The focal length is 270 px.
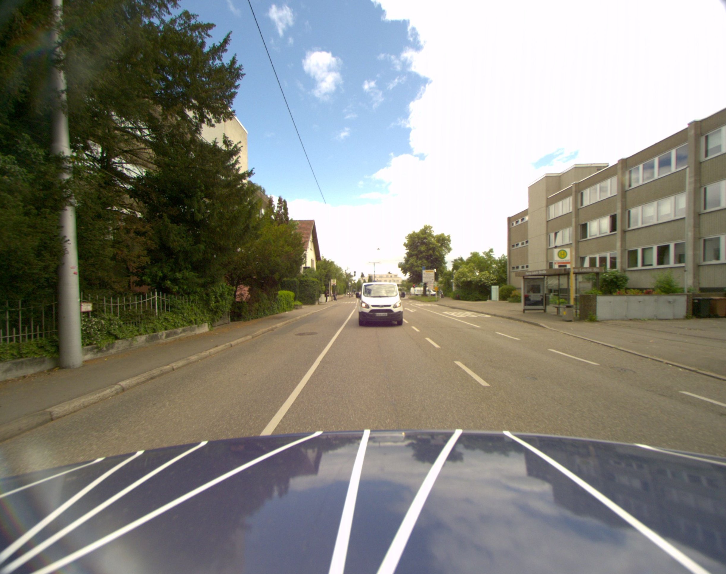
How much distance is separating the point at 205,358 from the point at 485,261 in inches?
1685

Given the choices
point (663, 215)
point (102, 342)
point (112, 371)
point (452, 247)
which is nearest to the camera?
point (112, 371)

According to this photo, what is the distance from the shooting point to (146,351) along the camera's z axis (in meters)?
7.49

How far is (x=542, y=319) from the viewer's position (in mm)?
12654

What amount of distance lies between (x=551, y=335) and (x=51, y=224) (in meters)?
13.4

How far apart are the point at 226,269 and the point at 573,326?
1491 cm

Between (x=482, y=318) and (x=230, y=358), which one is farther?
(x=482, y=318)

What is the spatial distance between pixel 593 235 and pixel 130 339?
33.5 m

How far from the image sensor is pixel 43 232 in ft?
15.0

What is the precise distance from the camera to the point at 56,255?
5.18 metres

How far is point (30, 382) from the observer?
4948 millimetres

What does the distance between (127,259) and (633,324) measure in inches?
642

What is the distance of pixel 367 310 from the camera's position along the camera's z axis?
11657 mm

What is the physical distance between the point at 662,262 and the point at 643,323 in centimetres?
1443

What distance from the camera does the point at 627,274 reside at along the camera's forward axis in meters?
20.6

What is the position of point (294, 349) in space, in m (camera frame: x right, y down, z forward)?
(-2.06, 1.89, 8.18)

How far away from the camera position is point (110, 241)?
6369mm

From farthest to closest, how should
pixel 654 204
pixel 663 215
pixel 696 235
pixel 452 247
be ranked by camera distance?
pixel 452 247, pixel 663 215, pixel 654 204, pixel 696 235

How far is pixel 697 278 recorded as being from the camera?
17.0 meters

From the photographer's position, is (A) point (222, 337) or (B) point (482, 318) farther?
(B) point (482, 318)

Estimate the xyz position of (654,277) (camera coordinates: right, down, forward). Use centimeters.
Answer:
(2156, -71, 1967)

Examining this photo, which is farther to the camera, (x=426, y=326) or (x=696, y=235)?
(x=696, y=235)

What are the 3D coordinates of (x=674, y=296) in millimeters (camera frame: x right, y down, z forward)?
(13675, 439, 11631)
